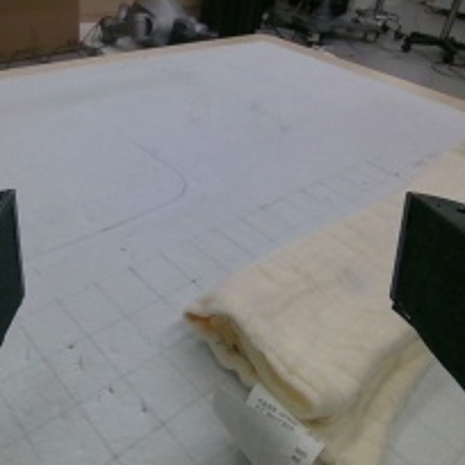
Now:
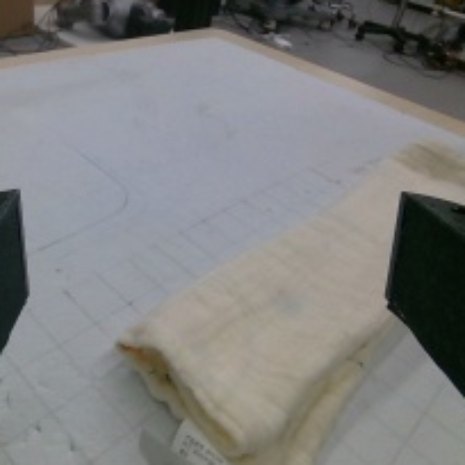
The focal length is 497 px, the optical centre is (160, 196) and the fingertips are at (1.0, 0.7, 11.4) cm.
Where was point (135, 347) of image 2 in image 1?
[204, 316]
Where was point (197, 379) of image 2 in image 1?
[268, 344]
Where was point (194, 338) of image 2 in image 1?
[263, 308]
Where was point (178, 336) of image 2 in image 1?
[249, 303]
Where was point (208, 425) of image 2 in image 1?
[280, 389]
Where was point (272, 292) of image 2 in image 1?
[337, 271]
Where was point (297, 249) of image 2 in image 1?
[360, 232]
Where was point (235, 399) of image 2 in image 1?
[306, 365]
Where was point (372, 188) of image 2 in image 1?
[434, 179]
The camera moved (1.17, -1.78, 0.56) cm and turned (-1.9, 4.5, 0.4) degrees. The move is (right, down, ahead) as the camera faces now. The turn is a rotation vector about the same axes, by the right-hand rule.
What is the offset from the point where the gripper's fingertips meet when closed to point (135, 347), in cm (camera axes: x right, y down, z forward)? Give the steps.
Same point in image 1: (204, 316)
Lens distortion: small
With the camera's turn undone = (204, 316) rotated by (1.9, -4.5, -0.4) degrees = (165, 298)
Parallax in y = 298 - 347 = -49 px
Pixels from centre = 298 - 196 = 102 px
Depth = (focal length · move down - pixels from centre · move ahead) / parallax = (497 · (-1.78) - 102 · 0.56) / (-49) = (-884.66 - 57.12) / (-49) = -941.78 / (-49) = 19.2 cm
Right of the camera = (x - centre x) · depth / focal length = (135 - 160) · 19.2 / 497 = -1.0 cm
Down from the camera = (y - centre y) · depth / focal length = (347 - 196) · 19.2 / 497 = 5.8 cm
Offset = (right, down, depth) - fingertips = (-1.0, 5.8, 19.2) - (1.0, 0.7, 11.4) = (-2.0, 5.1, 7.8) cm
Would closing now pinch that exact spot? no
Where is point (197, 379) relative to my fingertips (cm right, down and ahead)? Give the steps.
Same point in image 1: (268, 344)
Lens distortion: small
With the camera's turn undone = (268, 344) rotated by (1.9, -4.5, -0.4) degrees = (228, 324)
Parallax in y = 324 - 379 = -55 px
Pixels from centre = 324 - 196 = 128 px
Depth = (focal length · move down - pixels from centre · move ahead) / parallax = (497 · (-1.78) - 128 · 0.56) / (-55) = (-884.66 - 71.68) / (-55) = -956.34 / (-55) = 17.4 cm
Right of the camera = (x - centre x) · depth / focal length = (197 - 160) · 17.4 / 497 = 1.3 cm
Down from the camera = (y - centre y) · depth / focal length = (379 - 196) · 17.4 / 497 = 6.4 cm
Offset = (right, down, depth) - fingertips = (1.3, 6.4, 17.4) - (1.0, 0.7, 11.4) = (0.3, 5.7, 6.0) cm
Would closing now pinch that exact spot? no
